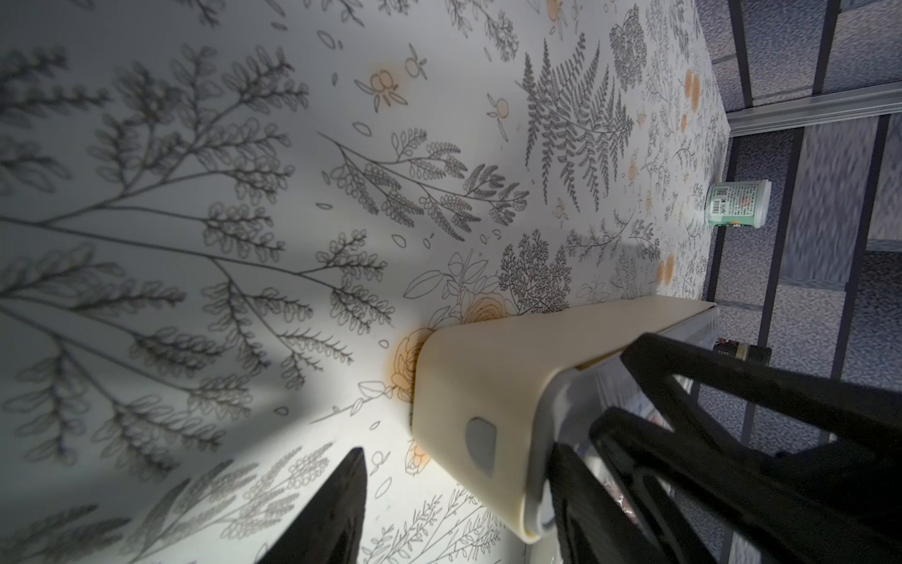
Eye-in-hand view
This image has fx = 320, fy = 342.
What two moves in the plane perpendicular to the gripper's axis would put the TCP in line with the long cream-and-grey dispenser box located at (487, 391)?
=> right 0.010 m; up 0.013 m
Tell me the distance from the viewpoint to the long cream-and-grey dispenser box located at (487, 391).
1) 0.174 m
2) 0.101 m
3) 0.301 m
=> 2
